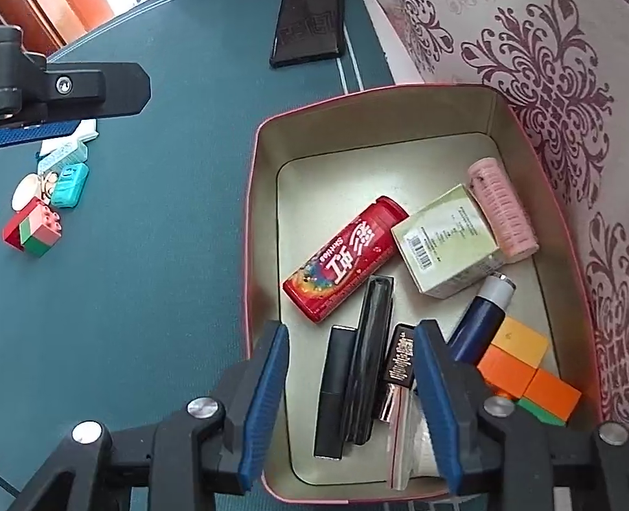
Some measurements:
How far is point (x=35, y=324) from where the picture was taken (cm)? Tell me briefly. The camera sees point (x=35, y=324) at a depth of 32.8 cm.
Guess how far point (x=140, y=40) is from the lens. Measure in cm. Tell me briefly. The depth at point (x=140, y=40) is 47.3 cm.
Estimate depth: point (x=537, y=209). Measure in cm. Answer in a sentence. As far as I can tell, point (x=537, y=209) is 21.9 cm from the camera.
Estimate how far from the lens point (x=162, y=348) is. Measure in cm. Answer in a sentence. Seen from the camera, point (x=162, y=348) lies at a depth of 28.3 cm.
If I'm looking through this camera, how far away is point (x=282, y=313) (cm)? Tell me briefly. Measured from the camera, point (x=282, y=313) is 26.6 cm away.
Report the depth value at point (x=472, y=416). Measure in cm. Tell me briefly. Measured from the camera, point (x=472, y=416) is 7.3 cm away.
